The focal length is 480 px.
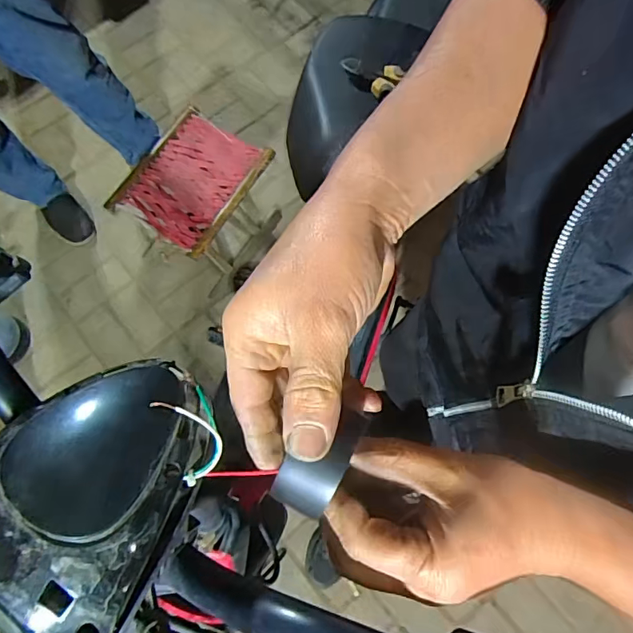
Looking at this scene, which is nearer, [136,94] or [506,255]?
[506,255]

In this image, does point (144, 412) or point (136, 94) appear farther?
point (136, 94)

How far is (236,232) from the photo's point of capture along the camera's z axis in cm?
131.9

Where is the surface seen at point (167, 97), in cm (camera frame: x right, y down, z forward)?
(-44.5, -65.6, 142.7)

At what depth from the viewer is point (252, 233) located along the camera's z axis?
4.309 feet

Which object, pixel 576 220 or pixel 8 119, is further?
pixel 8 119

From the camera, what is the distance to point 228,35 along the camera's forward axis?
4.832 ft

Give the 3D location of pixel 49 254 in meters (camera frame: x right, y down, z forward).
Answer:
(-0.720, -0.167, 1.285)

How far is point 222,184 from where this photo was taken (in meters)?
1.065

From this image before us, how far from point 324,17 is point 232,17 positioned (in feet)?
0.937

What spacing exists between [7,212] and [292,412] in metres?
1.396

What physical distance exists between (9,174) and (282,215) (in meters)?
0.656

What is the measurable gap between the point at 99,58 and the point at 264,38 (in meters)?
0.605

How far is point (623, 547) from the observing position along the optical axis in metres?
0.224

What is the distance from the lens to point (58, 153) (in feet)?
4.368

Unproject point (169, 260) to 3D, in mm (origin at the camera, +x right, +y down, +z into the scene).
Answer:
(-395, -149, 1285)

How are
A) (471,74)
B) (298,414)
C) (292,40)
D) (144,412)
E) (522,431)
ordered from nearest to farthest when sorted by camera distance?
(298,414), (144,412), (471,74), (522,431), (292,40)

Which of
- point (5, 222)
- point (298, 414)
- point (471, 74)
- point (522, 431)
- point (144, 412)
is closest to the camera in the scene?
point (298, 414)

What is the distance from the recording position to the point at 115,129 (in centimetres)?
116.5

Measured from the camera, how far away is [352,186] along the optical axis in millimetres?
219

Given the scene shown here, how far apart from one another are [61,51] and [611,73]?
1.041 m

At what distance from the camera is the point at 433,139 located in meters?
0.243

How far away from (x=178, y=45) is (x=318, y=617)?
66.12 inches
